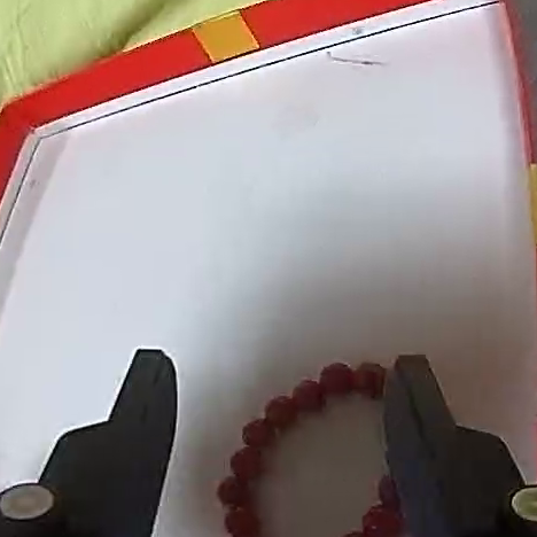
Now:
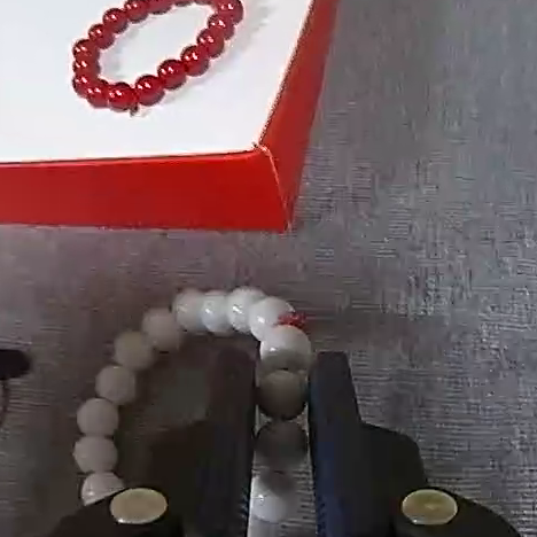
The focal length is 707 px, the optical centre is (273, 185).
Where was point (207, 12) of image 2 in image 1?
[377, 408]
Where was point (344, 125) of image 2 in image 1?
out of view
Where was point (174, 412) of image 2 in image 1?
out of view
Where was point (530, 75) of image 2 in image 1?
out of view
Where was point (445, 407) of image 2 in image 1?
out of view
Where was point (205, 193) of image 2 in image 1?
out of view
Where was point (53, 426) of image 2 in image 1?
out of view
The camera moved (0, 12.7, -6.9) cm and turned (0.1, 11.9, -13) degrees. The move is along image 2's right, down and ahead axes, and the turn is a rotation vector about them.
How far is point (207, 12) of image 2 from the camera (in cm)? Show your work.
Same point in image 1: (377, 408)
Lens distortion: too large to triangulate
Depth by eye ≈ 25.6 cm
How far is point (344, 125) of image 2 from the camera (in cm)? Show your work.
Same point in image 1: out of view, so can't triangulate
Depth by eye ≈ 21.2 cm
